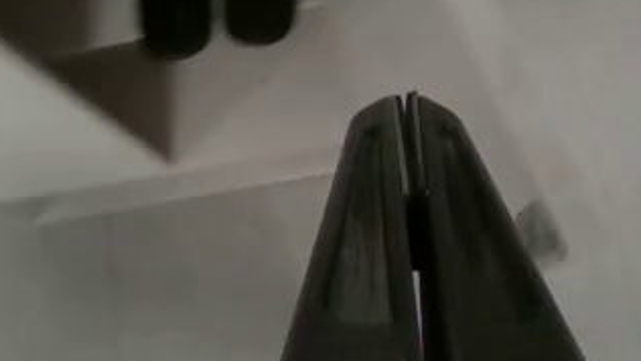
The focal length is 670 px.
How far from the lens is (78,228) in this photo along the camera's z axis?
1.100 meters

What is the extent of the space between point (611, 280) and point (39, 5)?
84.3 centimetres

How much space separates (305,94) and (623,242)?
1.699 ft

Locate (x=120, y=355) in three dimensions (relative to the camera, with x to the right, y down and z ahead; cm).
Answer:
(-30.7, 27.0, 105.3)

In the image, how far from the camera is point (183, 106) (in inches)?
37.67

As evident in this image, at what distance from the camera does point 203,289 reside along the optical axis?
105.3 centimetres

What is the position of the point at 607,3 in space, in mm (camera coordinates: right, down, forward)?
(463, -287, 1031)

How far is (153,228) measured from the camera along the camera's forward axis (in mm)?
1081

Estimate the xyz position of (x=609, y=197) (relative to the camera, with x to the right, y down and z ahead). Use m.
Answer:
(0.438, 0.026, 0.979)

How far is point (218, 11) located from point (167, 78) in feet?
0.828

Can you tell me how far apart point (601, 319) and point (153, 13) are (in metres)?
0.735

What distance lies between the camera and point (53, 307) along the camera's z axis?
1082mm

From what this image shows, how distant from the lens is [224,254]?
1.059m

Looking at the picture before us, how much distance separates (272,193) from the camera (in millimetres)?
1048

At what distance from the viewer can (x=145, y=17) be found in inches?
28.08

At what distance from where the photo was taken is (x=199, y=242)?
106.6 cm

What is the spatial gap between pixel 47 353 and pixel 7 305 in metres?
0.107

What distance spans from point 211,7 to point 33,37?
0.205 metres
